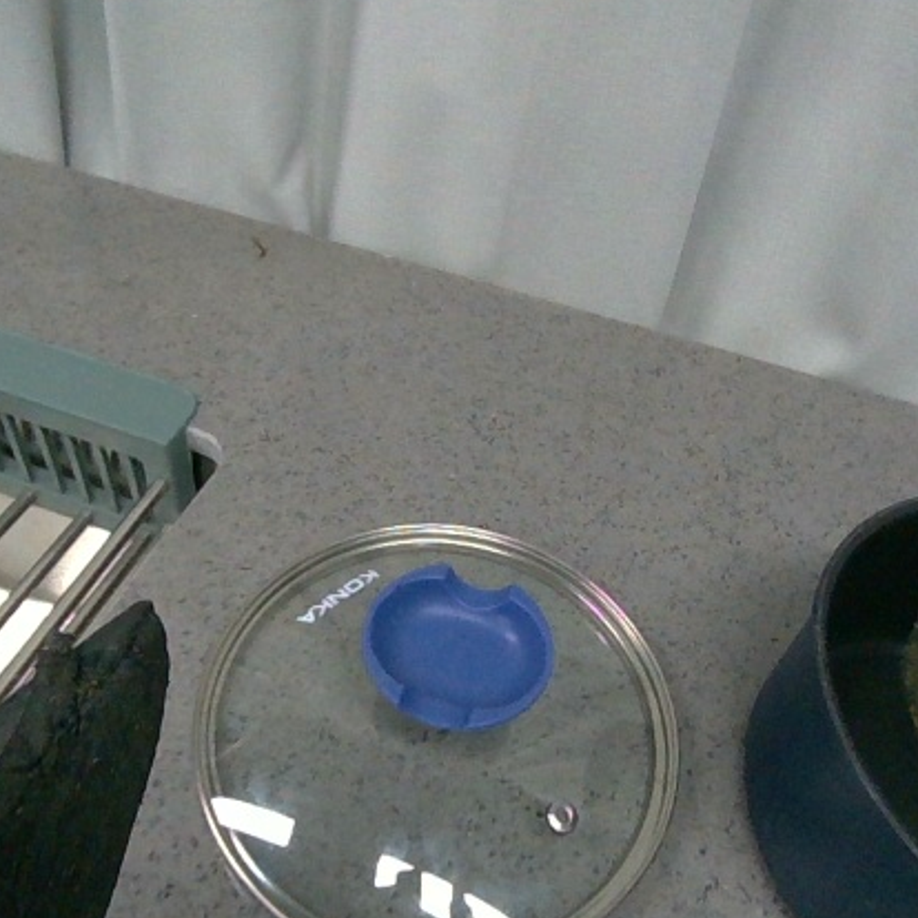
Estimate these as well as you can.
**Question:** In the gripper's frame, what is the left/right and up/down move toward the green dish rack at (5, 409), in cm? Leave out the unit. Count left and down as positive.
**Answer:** [+22.5, +11.9]

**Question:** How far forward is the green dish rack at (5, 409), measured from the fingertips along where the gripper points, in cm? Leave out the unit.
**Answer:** 31.0

